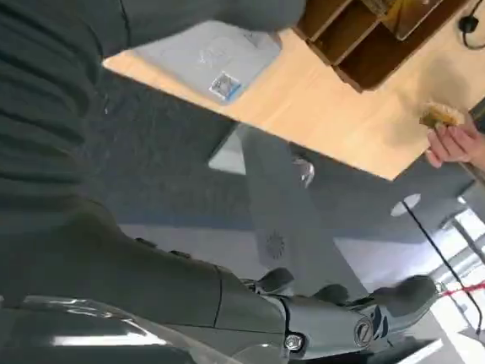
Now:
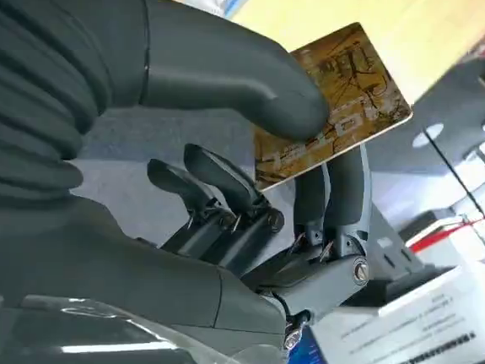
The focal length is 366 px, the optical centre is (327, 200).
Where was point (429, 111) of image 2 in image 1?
[407, 182]
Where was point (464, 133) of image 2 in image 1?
[440, 203]
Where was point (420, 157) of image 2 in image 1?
[398, 226]
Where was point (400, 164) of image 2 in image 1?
[379, 232]
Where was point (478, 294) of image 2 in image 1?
out of view
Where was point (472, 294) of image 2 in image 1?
out of view
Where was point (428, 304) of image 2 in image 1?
out of view
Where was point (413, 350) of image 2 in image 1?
out of view
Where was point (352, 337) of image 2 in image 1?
out of view
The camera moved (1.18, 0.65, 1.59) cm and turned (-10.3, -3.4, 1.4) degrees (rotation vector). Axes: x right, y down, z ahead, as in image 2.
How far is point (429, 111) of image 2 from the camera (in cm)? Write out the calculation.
Same point in image 1: (407, 182)
Lens distortion: small
Corrected for the turn = (407, 182) rotated by (10.3, 3.4, -1.4) degrees = (431, 112)
Parallax in x = 431 - 429 = 2 px, too small to triangulate
Depth by eye: about 251.8 cm
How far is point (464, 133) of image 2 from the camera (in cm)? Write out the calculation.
Same point in image 1: (440, 203)
Lens distortion: small
Corrected for the turn = (440, 203) rotated by (10.3, 3.4, -1.4) degrees = (466, 133)
Parallax in x = 466 - 464 = 2 px, too small to triangulate
Depth by eye: about 321.9 cm
